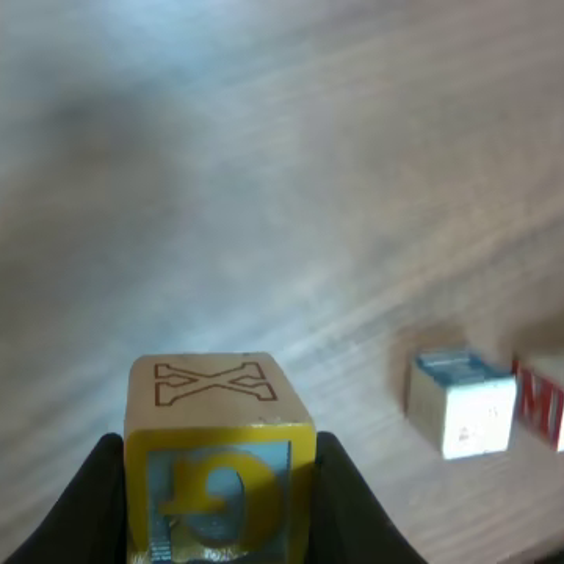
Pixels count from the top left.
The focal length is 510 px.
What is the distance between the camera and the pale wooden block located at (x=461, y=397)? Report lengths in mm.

192 millimeters

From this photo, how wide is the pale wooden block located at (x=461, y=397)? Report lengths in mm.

41 millimeters

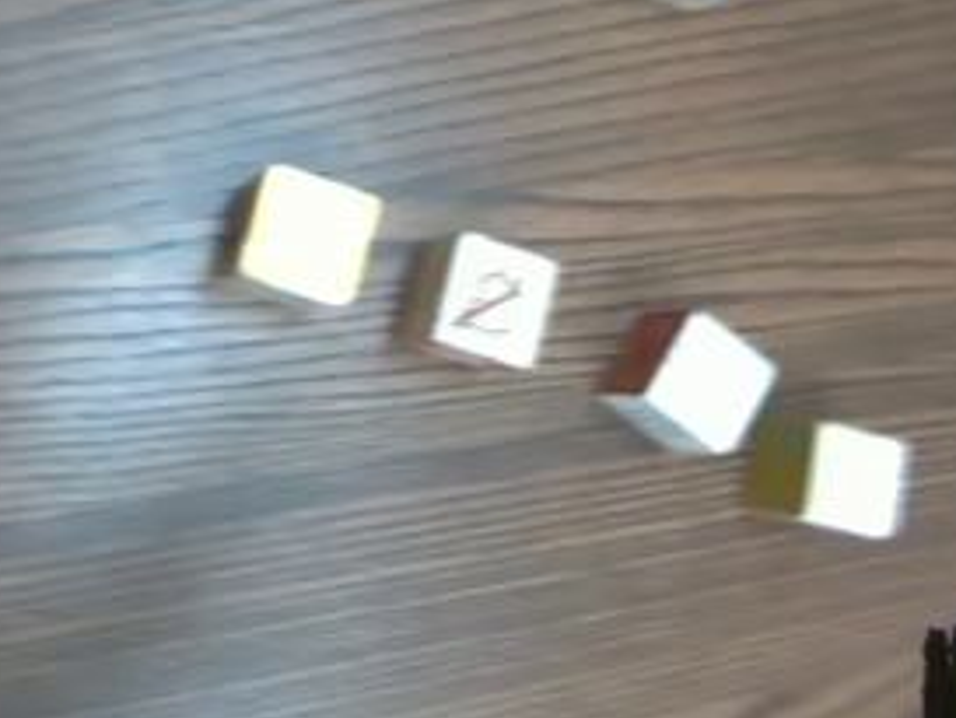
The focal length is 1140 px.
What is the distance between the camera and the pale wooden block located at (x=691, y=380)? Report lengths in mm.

317 millimeters

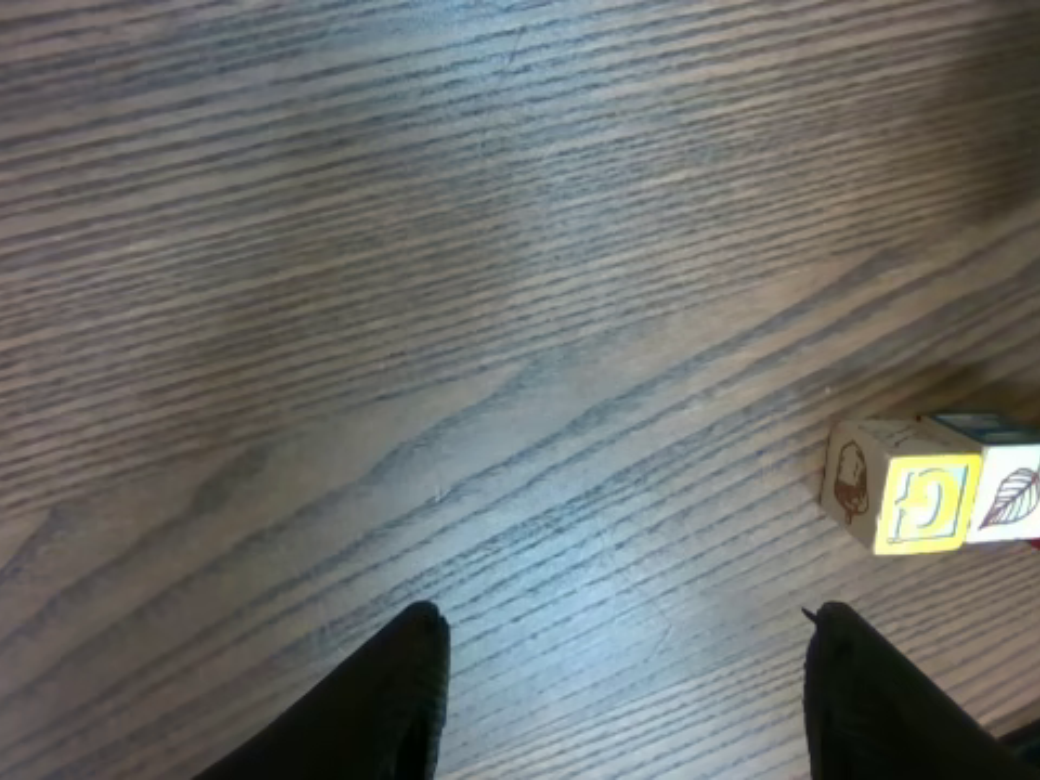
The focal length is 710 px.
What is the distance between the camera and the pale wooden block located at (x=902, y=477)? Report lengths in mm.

190 millimeters

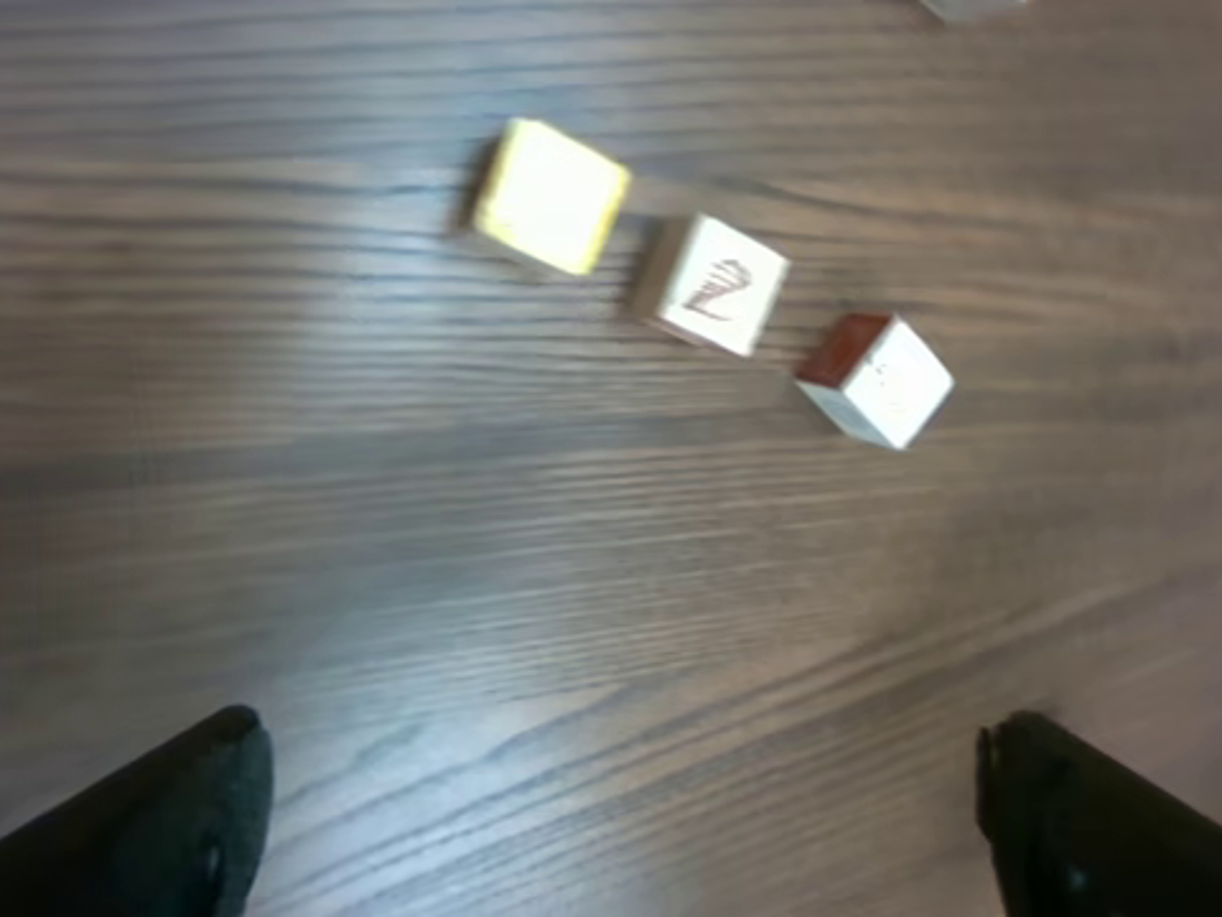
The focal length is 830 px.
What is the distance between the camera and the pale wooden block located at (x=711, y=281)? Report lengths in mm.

227 millimeters

